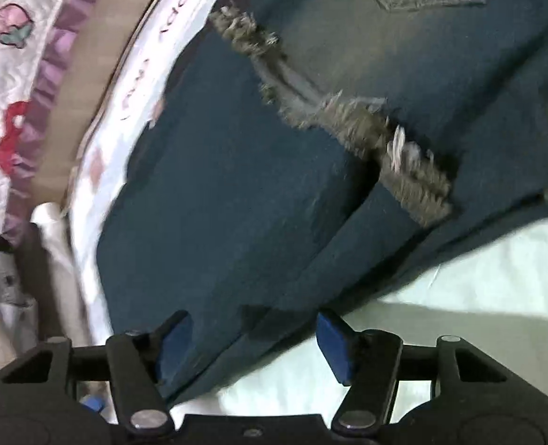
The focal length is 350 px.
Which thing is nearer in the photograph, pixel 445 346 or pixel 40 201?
pixel 445 346

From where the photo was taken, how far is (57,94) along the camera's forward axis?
48.8 cm

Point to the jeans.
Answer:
(219, 242)

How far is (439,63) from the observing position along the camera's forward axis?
0.14 meters

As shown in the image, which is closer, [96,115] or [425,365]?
[425,365]

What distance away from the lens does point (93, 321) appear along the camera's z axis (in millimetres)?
520

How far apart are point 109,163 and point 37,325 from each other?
11.27 inches

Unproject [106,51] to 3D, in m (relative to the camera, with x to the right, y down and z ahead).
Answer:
(-0.264, -0.281, 0.480)

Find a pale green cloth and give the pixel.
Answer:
(469, 313)

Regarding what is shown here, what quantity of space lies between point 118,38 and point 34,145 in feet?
0.80

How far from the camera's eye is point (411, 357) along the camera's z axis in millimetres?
89

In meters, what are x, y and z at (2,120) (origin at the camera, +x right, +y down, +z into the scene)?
(-0.454, -0.182, 0.452)

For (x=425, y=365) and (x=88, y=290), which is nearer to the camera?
(x=425, y=365)

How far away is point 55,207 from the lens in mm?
616

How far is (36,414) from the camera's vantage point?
4.8 cm

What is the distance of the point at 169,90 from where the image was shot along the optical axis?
1.254ft

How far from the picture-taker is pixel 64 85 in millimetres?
484

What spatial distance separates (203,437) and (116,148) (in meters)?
0.50

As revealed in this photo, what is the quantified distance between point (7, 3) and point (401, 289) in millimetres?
577
